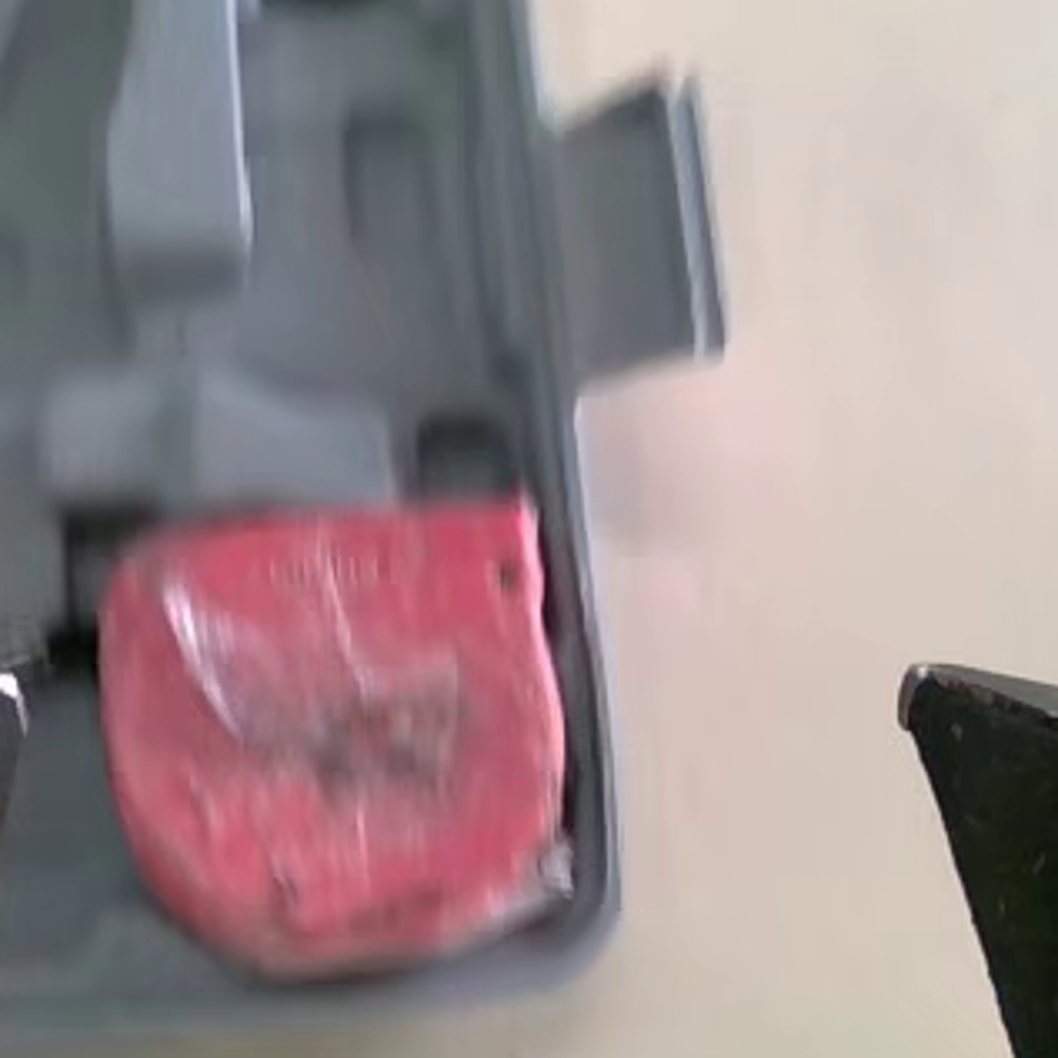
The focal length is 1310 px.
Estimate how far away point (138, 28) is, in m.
0.181
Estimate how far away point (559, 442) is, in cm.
17.9
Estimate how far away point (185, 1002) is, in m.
0.158
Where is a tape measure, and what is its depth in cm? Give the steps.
Position in the image: (335, 719)
Edge pixels: (304, 508), (364, 969)
Size in pixels = √((364 - 304)² + (969 - 508)²) = 465 px
Real size ≈ 5.8 cm
Depth = focal length × real size / size in pixels = 1310 × 5.8 / 465 = 16.3 cm
